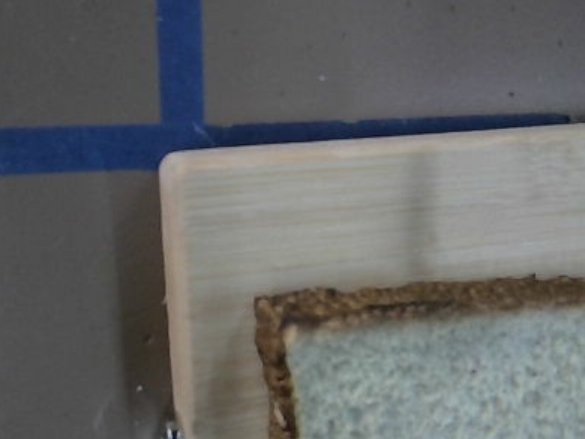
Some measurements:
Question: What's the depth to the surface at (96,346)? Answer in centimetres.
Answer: Roughly 15.9 cm from the viewpoint.

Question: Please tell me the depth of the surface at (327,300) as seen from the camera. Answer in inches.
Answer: Looks like 6.2 in.

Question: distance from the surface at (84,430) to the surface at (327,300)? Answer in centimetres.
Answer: Just about 6.6 cm.

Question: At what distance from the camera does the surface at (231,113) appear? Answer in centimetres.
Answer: The depth is 16.1 cm.

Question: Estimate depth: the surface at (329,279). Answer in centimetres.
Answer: I'd say 16.2 cm.

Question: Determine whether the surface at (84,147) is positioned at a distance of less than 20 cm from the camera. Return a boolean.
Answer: true

